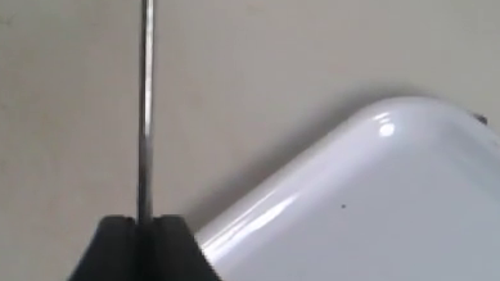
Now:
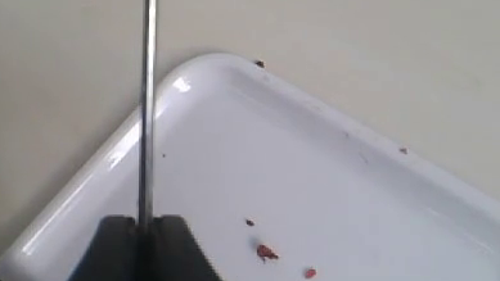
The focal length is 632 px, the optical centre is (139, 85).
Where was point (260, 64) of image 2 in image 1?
[483, 121]
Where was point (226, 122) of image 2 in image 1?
[434, 187]
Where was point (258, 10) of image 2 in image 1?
[484, 56]
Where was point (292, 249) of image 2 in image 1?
out of view
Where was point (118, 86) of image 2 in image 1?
[290, 109]
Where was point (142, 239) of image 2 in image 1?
on the gripper
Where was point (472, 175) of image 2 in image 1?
out of view
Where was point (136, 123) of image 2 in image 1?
[316, 162]
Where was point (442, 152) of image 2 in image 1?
out of view
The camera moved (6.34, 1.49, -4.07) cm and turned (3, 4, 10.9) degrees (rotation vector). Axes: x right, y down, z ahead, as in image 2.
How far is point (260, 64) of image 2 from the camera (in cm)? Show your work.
Same point in image 1: (483, 121)
Lens distortion: small
With the camera's turn undone = (483, 121) rotated by (-3, -4, -10.9) degrees = (432, 93)
Parallax in x = 432 - 260 = 172 px
Pixels from centre = 432 - 139 = 293 px
Depth = (focal length * move right - pixels from centre * move ahead) / parallax = (632 * 6.34 - 293 * (-4.07)) / 172 = (4006.88 - (-1192.51)) / 172 = 5199.39 / 172 = 30.2 cm
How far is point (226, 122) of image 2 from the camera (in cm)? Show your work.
Same point in image 1: (434, 187)
Lens distortion: small
With the camera's turn undone = (434, 187) rotated by (-3, -4, -10.9) degrees = (401, 165)
Parallax in x = 401 - 226 = 175 px
Pixels from centre = 401 - 139 = 262 px
Depth = (focal length * move right - pixels from centre * move ahead) / parallax = (632 * 6.34 - 262 * (-4.07)) / 175 = (4006.88 - (-1066.34)) / 175 = 5073.22 / 175 = 29.0 cm
